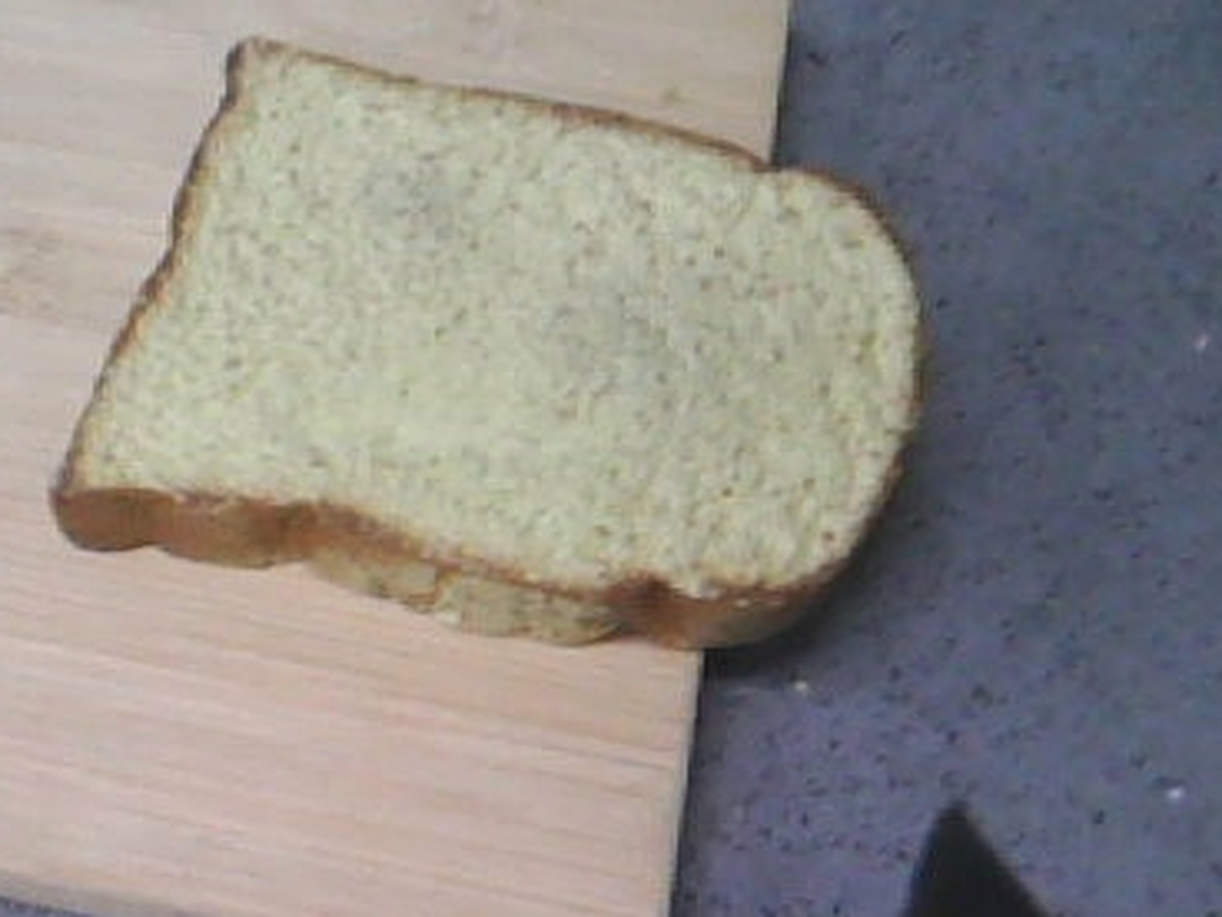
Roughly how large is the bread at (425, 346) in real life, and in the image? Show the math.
Physical size ~ 13.9 cm
Edge pixels: (143, 286), (900, 448)
Size in pixels = sqrt((900 - 143)**2 + (448 - 286)**2) = 774 px
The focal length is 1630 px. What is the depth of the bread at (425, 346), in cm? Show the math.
Distance from the camera = focal length * physical size / size in pixels = 1630 * 13.9 / 774 = 29.3 cm
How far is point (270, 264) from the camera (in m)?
0.308
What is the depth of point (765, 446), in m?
0.286
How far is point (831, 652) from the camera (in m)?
0.304
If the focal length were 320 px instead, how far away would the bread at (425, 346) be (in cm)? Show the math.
Distance from the camera = focal length * physical size / size in pixels = 320 * 13.9 / 774 = 5.7 cm
